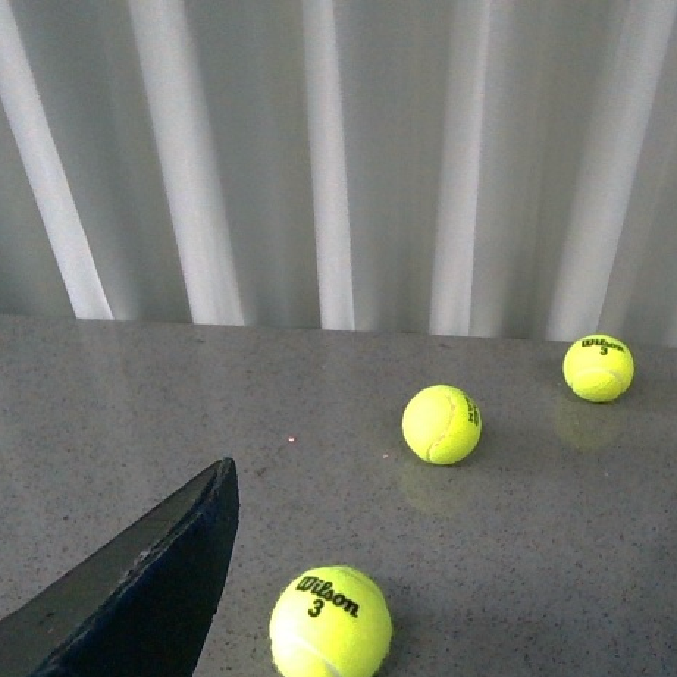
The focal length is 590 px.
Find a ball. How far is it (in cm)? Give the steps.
Pixel: (329, 630)
Endpoints: (269, 631), (392, 631)
Span in the image = 392 - 269 = 123 px
Real span: about 6.8 cm
Distance from the camera = focal length * real span / span in the image = 590 * 6.8 / 123 = 32.6 cm
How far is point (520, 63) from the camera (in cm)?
54.5
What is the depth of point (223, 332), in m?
0.691
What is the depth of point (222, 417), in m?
0.550
